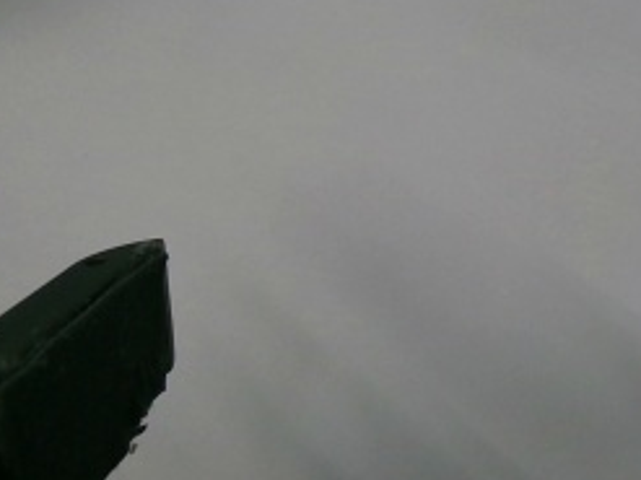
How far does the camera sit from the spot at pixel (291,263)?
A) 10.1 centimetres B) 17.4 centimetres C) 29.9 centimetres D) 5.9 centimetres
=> B) 17.4 centimetres
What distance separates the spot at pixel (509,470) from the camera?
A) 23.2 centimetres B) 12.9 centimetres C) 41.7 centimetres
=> B) 12.9 centimetres
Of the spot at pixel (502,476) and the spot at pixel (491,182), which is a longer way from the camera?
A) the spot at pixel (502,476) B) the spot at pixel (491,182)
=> B) the spot at pixel (491,182)
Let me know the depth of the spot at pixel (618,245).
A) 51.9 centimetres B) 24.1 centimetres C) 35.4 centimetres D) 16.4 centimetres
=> D) 16.4 centimetres
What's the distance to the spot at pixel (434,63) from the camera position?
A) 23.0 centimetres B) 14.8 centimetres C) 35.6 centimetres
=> A) 23.0 centimetres
